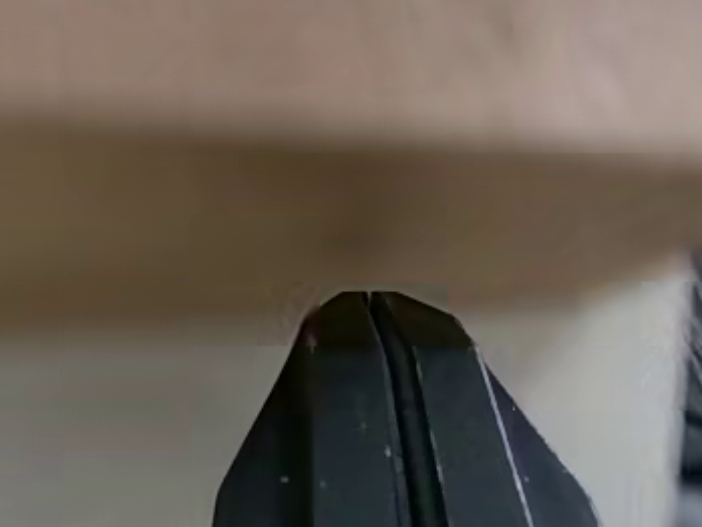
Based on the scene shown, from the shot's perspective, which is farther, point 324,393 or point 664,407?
point 664,407

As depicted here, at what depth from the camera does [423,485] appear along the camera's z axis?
0.06 meters

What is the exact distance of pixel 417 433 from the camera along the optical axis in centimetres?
6.7

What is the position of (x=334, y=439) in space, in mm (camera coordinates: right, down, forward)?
(-1, 14, 65)

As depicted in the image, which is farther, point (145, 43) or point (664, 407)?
point (664, 407)

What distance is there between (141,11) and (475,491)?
0.05m

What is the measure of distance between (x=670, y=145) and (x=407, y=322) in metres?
0.04

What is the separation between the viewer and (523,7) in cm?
8.5

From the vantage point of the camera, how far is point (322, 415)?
67mm

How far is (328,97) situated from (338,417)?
0.095 feet

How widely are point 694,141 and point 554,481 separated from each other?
0.05 meters

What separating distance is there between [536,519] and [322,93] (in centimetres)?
4.1

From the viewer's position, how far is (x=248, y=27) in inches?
2.81

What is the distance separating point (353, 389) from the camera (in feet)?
0.23

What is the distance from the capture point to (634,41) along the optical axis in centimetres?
9.1

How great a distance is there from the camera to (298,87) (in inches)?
2.84

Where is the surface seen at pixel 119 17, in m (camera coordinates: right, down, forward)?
(-0.020, -0.021, 0.067)

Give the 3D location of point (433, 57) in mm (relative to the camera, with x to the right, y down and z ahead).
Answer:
(8, -20, 78)

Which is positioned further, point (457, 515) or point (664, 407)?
point (664, 407)

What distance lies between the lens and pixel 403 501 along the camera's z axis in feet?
0.20
